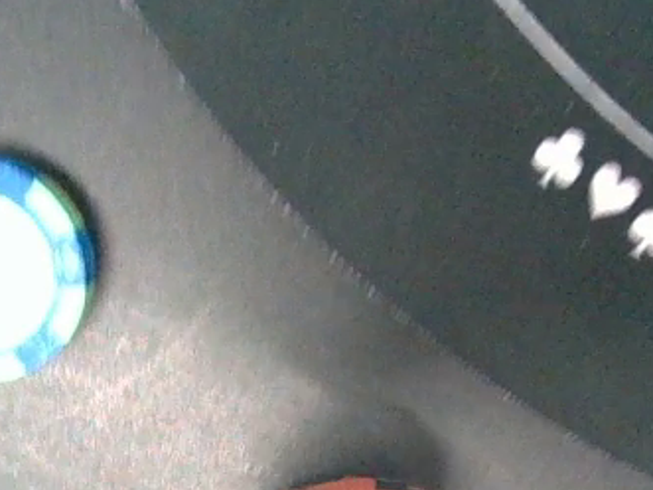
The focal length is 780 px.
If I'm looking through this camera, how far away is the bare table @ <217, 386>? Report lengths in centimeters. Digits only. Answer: 14.6
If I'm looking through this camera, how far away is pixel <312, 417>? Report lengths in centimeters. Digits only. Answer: 14.7
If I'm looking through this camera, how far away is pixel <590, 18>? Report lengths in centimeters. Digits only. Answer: 13.3
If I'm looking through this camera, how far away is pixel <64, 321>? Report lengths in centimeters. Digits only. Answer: 13.8
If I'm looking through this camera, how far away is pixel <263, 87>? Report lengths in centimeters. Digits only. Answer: 13.6
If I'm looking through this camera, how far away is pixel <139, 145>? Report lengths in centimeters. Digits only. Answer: 14.0
